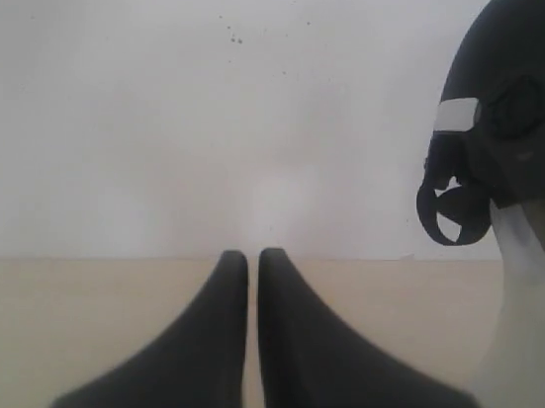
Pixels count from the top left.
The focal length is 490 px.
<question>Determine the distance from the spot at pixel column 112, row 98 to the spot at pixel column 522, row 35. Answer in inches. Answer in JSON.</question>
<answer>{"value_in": 18.7}</answer>
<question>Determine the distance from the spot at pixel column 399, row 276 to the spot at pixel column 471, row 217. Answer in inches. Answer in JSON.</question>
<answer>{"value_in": 14.9}</answer>
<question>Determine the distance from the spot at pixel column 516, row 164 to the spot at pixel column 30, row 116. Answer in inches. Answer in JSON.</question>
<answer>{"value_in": 21.5}</answer>
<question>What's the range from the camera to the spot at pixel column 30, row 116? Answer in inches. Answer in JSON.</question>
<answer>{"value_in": 23.1}</answer>
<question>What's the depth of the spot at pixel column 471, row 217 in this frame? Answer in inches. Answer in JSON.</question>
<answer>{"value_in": 12.1}</answer>
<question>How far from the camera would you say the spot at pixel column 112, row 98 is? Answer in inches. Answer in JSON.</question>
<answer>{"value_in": 23.5}</answer>
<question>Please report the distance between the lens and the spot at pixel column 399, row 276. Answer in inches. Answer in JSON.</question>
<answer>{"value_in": 26.4}</answer>
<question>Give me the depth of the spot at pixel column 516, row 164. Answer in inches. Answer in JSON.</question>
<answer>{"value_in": 9.9}</answer>
